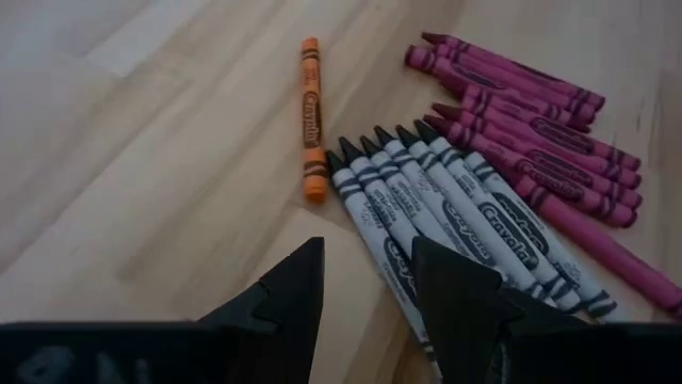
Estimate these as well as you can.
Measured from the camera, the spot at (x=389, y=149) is 14 centimeters away.
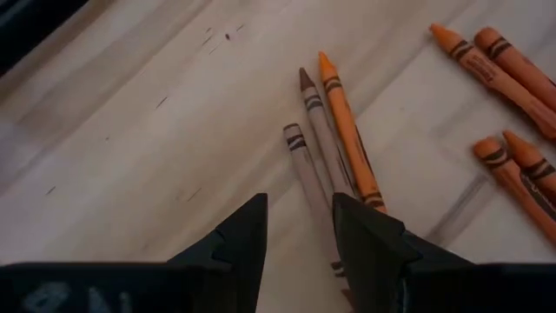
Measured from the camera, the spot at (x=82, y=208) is 15 centimeters away.
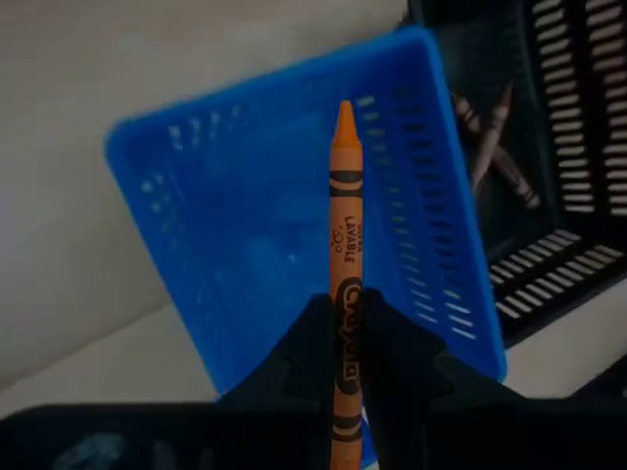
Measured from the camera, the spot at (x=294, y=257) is 21 centimeters away.
